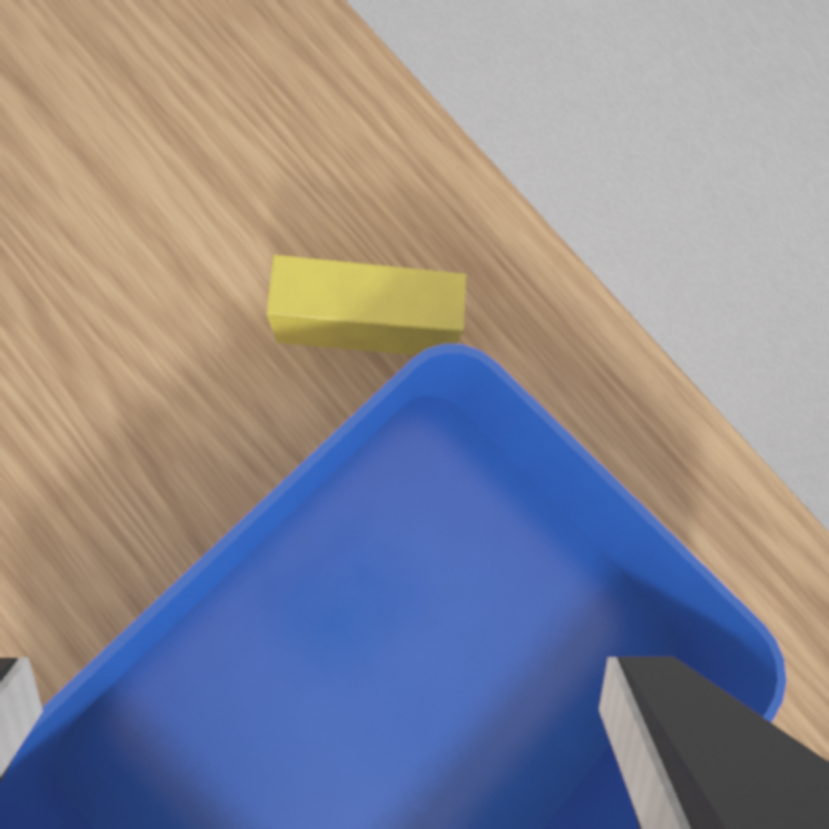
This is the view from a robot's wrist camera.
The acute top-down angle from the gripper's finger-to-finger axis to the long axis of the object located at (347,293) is 3°.
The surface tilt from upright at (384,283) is 90°.
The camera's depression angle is 77°.
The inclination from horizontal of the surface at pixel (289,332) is 90°.
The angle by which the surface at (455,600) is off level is 0°.
